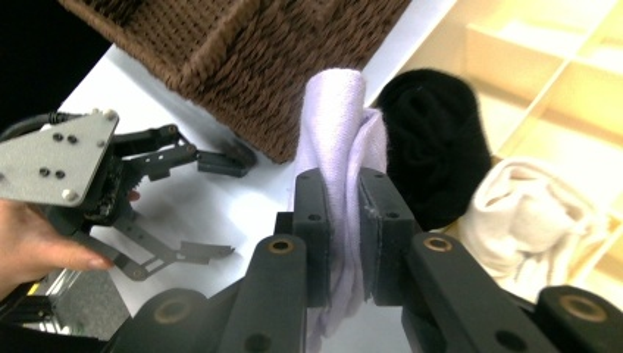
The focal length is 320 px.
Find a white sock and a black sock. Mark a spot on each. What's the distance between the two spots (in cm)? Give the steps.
White sock: pixel (523, 214), depth ≈ 14.0 cm
Black sock: pixel (429, 143), depth ≈ 15.1 cm
Difference across the image ≈ 4.9 cm
Depth difference = 15.1 - 14.0 = 1.1 cm
Total distance = sqrt(difference across the image^2 + depth difference^2) = sqrt(4.9^2 + 1.1^2) = 5.0 cm
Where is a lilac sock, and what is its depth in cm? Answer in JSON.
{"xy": [334, 124], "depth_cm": 9.3}
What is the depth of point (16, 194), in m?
0.172
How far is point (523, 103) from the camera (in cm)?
20.7
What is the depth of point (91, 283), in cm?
126.8
